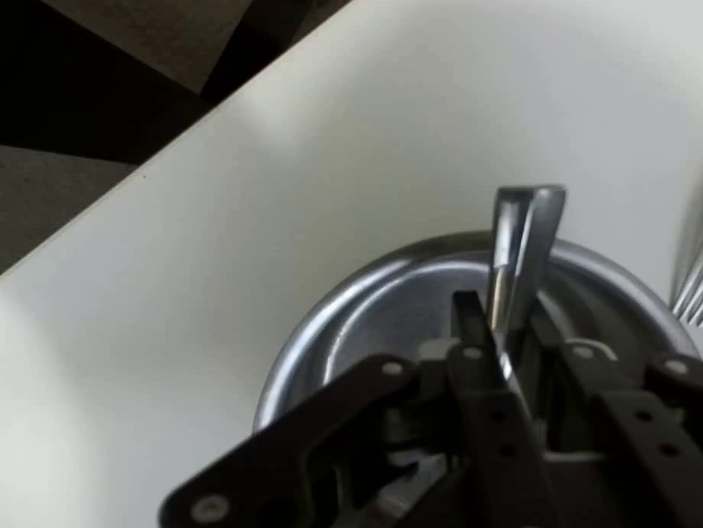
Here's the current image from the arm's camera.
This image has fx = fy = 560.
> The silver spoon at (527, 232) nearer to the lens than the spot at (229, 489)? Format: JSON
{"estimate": false}
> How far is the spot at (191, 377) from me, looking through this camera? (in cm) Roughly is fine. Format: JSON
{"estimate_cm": 27}
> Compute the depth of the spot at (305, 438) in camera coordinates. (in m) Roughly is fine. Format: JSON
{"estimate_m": 0.10}
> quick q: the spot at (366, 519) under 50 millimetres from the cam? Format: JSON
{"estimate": false}
